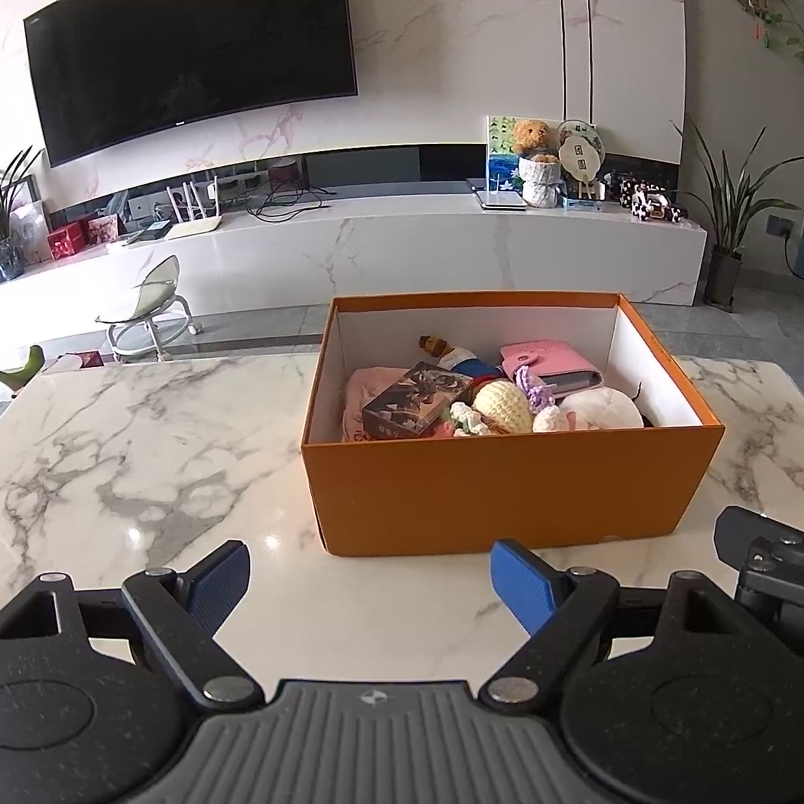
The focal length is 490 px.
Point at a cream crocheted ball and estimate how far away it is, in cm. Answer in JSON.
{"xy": [501, 402], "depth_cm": 32.2}
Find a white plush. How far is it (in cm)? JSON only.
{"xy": [602, 408], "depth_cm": 36.3}
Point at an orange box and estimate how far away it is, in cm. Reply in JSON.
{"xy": [584, 487], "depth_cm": 30.9}
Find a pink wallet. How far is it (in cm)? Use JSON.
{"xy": [552, 361], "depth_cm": 41.3}
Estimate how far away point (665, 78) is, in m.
1.125
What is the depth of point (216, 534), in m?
0.394
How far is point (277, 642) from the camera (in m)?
0.315
